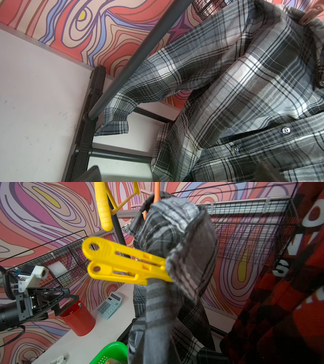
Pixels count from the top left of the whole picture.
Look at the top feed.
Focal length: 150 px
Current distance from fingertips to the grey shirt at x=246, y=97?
22.8 centimeters.
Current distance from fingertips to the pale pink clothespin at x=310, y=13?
34.0 centimeters.
